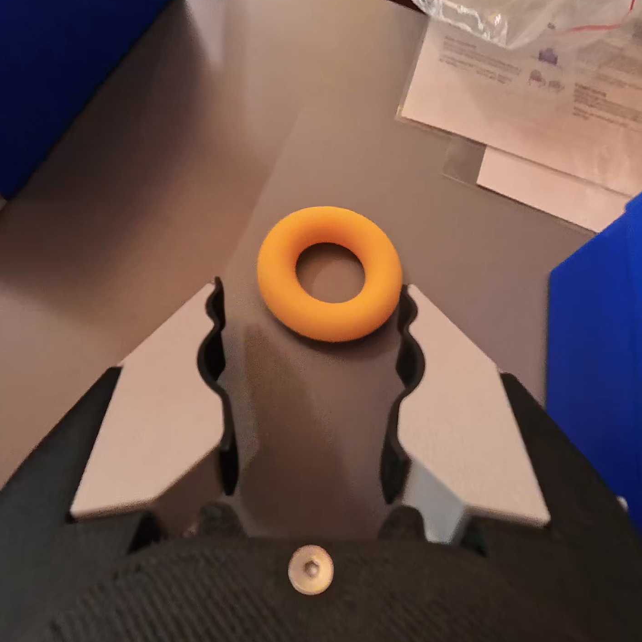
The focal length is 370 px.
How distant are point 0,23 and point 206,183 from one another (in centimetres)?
9.1

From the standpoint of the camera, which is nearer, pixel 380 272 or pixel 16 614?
pixel 16 614

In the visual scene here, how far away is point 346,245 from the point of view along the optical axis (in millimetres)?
180

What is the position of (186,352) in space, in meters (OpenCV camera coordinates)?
(-0.035, 0.008, 0.094)

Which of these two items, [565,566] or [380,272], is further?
[380,272]

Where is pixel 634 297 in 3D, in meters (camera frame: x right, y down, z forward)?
(0.117, -0.009, 0.140)

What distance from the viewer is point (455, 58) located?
0.833ft

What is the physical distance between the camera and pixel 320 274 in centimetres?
18.3

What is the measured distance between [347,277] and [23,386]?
146 mm

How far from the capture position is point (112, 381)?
0.277 feet

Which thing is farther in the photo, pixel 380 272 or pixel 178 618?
pixel 380 272

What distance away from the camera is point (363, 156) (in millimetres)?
212

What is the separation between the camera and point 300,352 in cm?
16.8

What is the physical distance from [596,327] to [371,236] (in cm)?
10.2

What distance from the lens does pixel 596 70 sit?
0.272 meters

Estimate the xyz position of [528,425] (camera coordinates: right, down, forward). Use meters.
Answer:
(0.042, 0.021, 0.077)

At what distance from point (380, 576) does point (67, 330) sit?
0.159m

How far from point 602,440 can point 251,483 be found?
0.434 ft

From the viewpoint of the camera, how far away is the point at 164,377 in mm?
86

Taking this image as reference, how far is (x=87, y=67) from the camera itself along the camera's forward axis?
0.596ft

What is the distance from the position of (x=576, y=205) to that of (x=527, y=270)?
6.3cm
